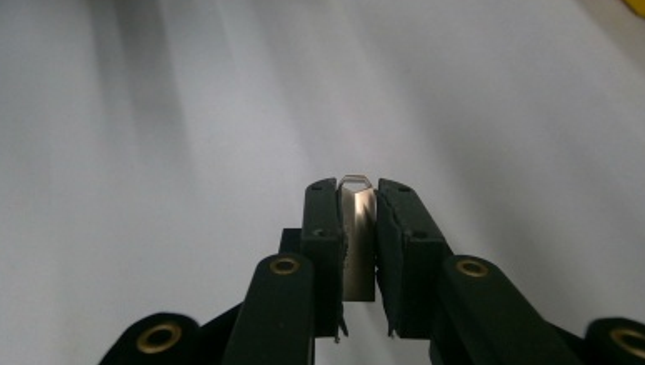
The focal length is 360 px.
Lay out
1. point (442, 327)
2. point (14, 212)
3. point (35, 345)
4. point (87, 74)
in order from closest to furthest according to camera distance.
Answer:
point (442, 327) < point (35, 345) < point (14, 212) < point (87, 74)

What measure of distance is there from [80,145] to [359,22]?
144 mm

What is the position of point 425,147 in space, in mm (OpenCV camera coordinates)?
(43, -14, 149)

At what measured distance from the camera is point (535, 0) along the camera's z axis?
17.8 cm

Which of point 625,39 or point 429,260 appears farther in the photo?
point 625,39

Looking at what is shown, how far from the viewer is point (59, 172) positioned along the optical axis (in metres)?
0.158

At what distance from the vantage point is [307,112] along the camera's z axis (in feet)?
0.527

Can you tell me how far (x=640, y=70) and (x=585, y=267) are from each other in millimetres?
96

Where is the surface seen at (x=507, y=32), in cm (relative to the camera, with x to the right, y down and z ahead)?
(8.8, -7.1, 17.1)

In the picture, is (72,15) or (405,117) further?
(72,15)

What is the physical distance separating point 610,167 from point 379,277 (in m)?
0.116

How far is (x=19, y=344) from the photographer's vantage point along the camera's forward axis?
0.129 metres

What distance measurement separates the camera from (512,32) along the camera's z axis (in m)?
0.171

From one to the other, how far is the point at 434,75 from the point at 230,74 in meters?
0.095

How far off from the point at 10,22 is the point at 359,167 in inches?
8.33

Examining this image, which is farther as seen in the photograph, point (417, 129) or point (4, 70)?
point (4, 70)

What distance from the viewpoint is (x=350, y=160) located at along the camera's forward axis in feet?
0.490

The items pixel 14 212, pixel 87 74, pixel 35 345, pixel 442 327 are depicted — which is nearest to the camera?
pixel 442 327

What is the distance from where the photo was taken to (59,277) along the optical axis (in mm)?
138

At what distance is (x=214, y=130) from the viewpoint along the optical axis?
0.160m

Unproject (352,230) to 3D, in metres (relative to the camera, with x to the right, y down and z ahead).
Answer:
(0.007, 0.012, 0.091)

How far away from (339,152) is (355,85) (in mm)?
35

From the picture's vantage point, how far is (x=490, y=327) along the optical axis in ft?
0.170
